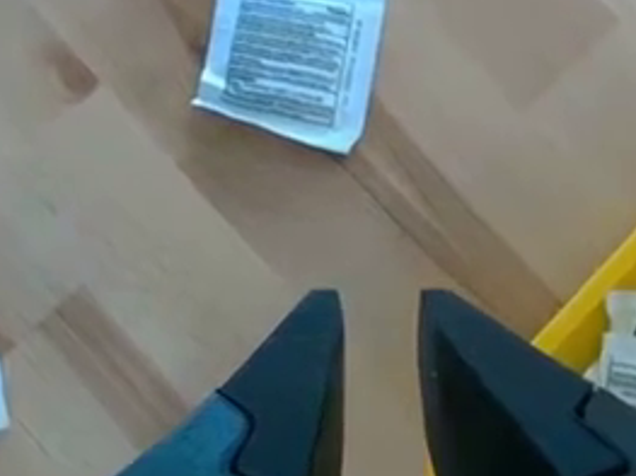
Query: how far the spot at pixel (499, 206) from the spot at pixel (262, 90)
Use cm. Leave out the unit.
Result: 7.9
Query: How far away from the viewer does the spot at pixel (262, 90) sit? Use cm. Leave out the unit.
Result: 23.7
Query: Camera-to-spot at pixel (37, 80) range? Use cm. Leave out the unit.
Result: 24.1
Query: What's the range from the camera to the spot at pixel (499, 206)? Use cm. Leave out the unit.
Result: 23.5
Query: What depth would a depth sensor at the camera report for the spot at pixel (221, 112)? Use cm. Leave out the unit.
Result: 23.6
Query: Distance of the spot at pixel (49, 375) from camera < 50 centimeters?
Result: Yes
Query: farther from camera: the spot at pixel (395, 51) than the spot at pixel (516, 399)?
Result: Yes
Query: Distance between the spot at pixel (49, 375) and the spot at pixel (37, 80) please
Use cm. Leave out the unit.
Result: 8.9
